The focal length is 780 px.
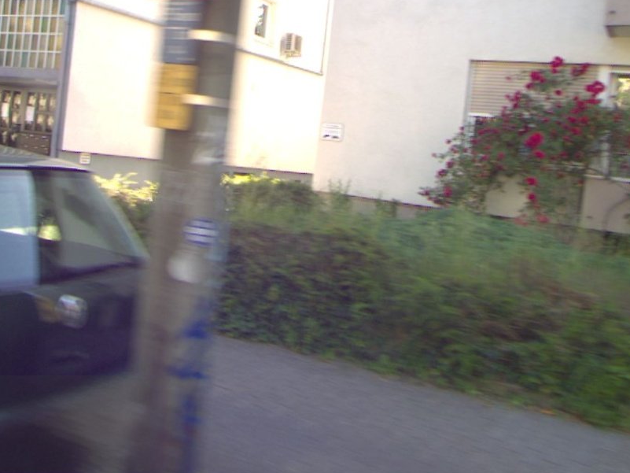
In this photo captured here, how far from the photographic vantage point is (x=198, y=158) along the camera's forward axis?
2.44m

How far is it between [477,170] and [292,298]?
6047 millimetres

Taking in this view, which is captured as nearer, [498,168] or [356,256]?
[356,256]

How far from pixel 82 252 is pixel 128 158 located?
15444 mm

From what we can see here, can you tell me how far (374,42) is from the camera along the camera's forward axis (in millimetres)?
13605

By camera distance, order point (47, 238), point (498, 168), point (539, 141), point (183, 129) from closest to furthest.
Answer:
point (183, 129) → point (47, 238) → point (539, 141) → point (498, 168)

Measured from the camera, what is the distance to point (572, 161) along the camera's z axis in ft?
41.3

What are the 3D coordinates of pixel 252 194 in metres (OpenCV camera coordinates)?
(-0.72, -0.46, 8.90)

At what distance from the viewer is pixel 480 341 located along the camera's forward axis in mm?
5823

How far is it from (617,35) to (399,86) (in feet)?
11.1

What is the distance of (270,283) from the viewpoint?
649 centimetres

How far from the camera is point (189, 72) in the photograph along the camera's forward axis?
7.90 feet

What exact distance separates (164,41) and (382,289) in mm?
4072

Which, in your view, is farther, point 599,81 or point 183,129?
point 599,81

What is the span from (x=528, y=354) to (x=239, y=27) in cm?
399

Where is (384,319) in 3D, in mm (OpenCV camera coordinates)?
(507, 601, 6057)

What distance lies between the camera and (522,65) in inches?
502

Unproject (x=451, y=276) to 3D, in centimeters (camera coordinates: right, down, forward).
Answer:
(111, 31, 666)

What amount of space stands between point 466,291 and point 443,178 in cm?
682

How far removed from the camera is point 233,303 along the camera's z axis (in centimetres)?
648

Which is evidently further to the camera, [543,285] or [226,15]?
[543,285]

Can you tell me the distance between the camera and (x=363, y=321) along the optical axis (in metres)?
6.09

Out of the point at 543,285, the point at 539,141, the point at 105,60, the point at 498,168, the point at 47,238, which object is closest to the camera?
the point at 47,238
